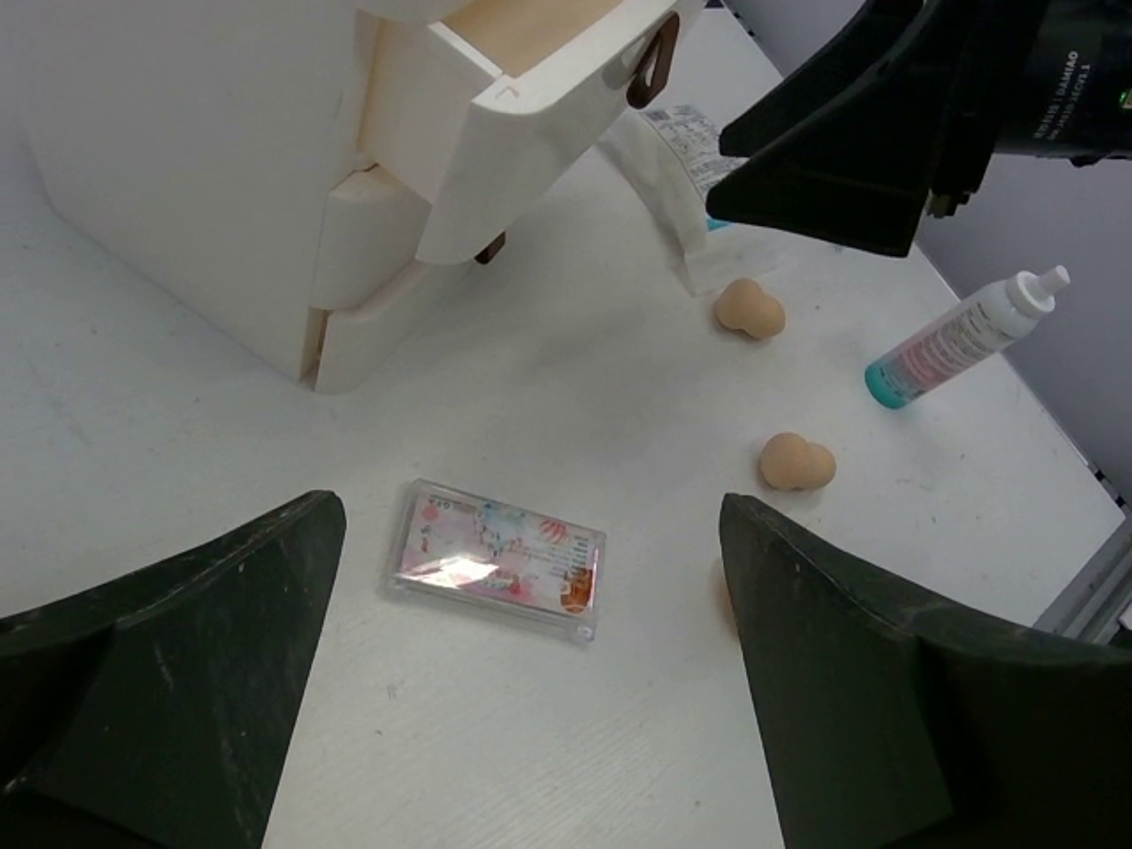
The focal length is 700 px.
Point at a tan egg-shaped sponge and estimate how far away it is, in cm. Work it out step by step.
Pixel: (745, 308)
Edges: (724, 291), (775, 334)
Size in pixels = sqrt((775 - 724)^2 + (334 - 291)^2) = 67 px
Physical size ≈ 5.2 cm
Distance = focal length * physical size / size in pixels = 700 * 5.2 / 67 = 54.3 cm
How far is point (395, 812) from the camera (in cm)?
31.7
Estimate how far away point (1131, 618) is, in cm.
56.9
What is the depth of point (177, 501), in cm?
34.0
